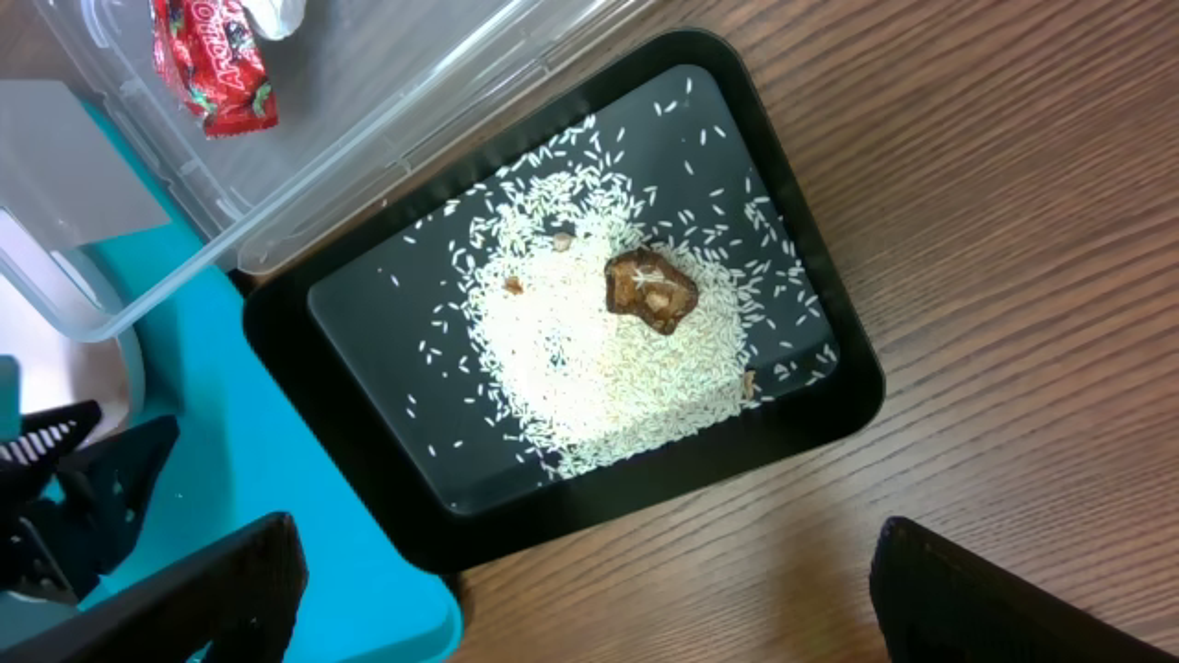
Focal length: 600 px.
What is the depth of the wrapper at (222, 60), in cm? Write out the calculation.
Physical size ≈ 4.1 cm
Edge pixels: (165, 79), (258, 49)
Apparent size = sqrt((258 - 165)^2 + (79 - 49)^2) = 98 px
Depth = focal length * physical size / apparent size = 600 * 4.1 / 98 = 25.1 cm
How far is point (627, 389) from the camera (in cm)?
31.6
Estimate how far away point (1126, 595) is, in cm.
31.1
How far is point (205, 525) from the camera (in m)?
0.41
